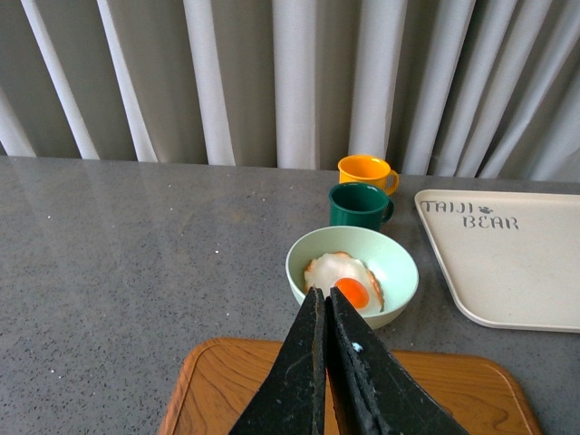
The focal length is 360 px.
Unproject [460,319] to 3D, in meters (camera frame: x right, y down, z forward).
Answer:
(0.180, 0.101, 0.377)

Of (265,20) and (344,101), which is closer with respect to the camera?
(265,20)

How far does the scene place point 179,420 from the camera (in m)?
0.280

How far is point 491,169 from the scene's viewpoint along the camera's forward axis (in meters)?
0.641

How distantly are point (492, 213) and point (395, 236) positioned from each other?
0.558 feet

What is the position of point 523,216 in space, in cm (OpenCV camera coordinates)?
(35.1, -1.0, 53.8)

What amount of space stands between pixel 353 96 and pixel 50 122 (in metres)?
0.575

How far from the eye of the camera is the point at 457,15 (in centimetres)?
48.3

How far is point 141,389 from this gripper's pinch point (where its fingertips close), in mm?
279

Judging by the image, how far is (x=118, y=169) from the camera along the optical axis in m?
0.665

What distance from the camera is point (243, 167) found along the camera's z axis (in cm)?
67.7

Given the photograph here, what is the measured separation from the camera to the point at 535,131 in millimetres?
606

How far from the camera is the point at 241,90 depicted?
59.8cm

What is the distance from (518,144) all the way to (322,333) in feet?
2.231

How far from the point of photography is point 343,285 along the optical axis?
0.376 meters

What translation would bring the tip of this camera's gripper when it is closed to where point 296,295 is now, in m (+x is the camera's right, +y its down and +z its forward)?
(-0.002, 0.047, 0.239)

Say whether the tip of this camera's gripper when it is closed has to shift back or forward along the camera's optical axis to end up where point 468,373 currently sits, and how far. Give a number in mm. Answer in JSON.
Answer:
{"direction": "forward", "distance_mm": 212}

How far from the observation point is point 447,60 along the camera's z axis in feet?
1.711

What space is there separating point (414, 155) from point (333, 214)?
0.274 m

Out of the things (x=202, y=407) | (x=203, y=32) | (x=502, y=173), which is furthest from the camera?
(x=502, y=173)

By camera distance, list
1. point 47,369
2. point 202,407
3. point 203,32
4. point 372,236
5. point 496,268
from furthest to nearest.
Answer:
point 203,32, point 496,268, point 372,236, point 47,369, point 202,407

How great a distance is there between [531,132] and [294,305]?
20.29 inches

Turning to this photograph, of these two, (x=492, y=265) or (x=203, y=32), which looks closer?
(x=492, y=265)

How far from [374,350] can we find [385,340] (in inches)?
12.09

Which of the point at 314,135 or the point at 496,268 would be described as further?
the point at 314,135

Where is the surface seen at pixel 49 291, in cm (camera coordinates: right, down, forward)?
(-27.4, 7.8, 41.0)

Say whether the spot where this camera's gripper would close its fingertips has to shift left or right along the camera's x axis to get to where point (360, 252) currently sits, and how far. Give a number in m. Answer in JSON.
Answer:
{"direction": "right", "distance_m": 0.074}
